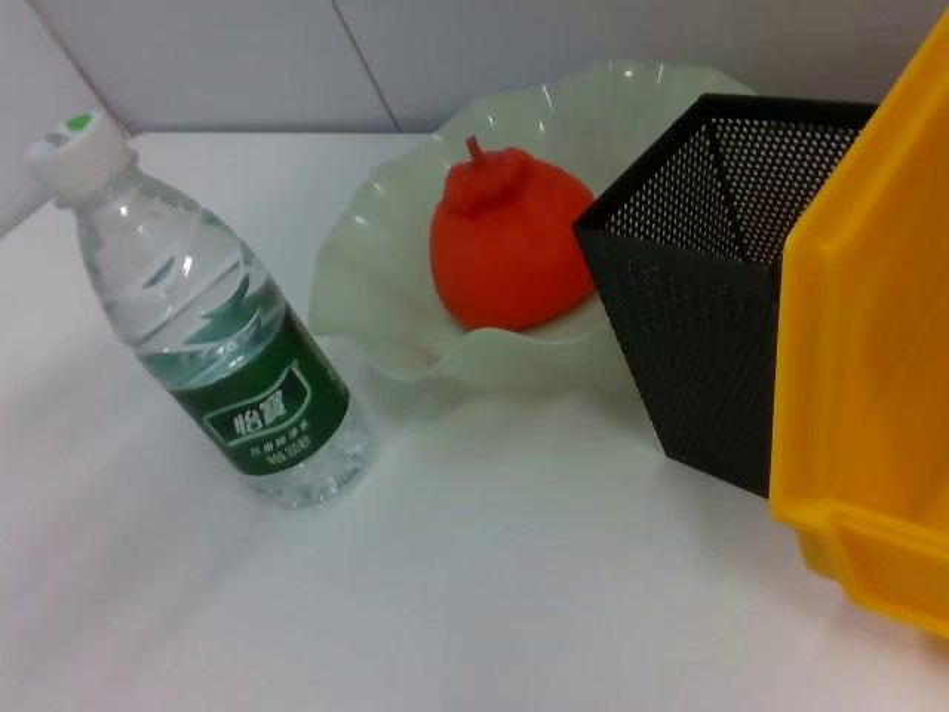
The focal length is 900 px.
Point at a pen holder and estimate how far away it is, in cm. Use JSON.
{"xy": [712, 295], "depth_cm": 24.6}
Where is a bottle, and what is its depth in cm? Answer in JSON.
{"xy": [236, 358], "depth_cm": 34.1}
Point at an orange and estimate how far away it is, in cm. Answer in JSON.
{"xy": [512, 252], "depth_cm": 39.8}
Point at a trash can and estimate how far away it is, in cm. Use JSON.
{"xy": [875, 373], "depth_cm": 23.4}
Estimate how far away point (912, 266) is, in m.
0.239
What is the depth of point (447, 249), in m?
0.414
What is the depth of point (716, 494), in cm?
31.5
